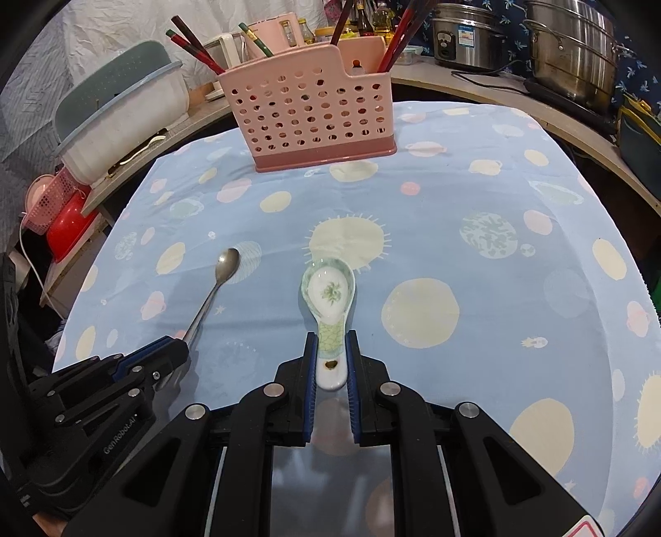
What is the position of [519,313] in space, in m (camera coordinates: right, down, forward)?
(0.125, 0.024, 0.137)

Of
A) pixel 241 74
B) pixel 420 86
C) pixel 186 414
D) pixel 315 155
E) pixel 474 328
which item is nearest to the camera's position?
pixel 186 414

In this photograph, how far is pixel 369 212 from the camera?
0.223 metres

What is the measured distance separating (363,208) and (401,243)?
0.055m

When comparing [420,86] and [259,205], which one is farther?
[420,86]

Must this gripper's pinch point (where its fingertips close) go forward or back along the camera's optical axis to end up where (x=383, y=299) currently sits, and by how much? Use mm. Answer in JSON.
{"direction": "forward", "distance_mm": 41}

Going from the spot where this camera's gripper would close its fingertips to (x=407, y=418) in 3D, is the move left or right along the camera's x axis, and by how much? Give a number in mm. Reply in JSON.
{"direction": "right", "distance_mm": 20}

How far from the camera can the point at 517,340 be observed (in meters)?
0.128

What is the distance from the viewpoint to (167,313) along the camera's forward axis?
204 mm

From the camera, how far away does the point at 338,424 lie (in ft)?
0.423

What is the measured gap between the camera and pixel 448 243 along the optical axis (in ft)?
0.602

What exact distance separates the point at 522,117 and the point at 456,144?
18.6 centimetres

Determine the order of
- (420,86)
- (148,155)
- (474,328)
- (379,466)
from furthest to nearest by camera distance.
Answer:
(420,86)
(148,155)
(474,328)
(379,466)

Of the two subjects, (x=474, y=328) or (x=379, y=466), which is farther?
(x=474, y=328)

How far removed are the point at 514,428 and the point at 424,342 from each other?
8.1 cm

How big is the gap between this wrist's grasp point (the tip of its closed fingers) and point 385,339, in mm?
40

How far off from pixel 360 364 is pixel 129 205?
51.0 centimetres

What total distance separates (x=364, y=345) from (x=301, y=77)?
0.834ft

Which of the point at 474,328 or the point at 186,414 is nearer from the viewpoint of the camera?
the point at 186,414

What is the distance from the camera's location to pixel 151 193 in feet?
1.194

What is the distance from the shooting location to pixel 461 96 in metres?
0.394

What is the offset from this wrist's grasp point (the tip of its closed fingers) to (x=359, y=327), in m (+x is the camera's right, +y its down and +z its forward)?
(0.016, -0.005, 0.033)

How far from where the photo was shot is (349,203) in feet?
0.773

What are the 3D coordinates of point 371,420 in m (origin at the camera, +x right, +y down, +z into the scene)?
(0.011, 0.042, 0.066)

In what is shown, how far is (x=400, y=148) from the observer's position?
281 mm

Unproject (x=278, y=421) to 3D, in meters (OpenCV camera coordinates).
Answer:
(-0.016, 0.043, 0.067)

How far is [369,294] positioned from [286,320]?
6.1 centimetres
